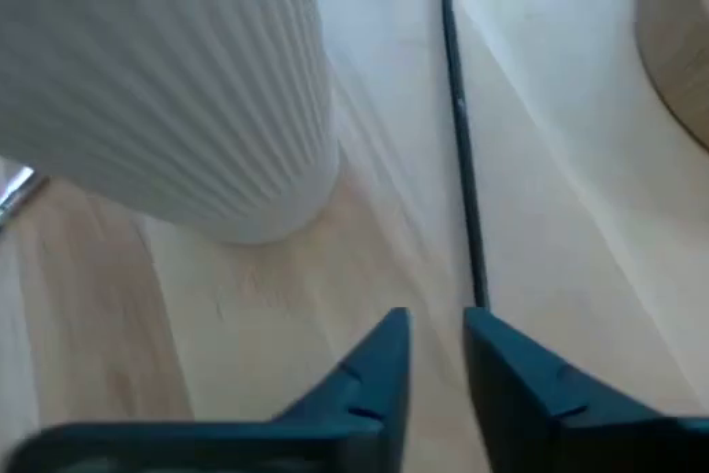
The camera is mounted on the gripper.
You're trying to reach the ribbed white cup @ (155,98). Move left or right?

left

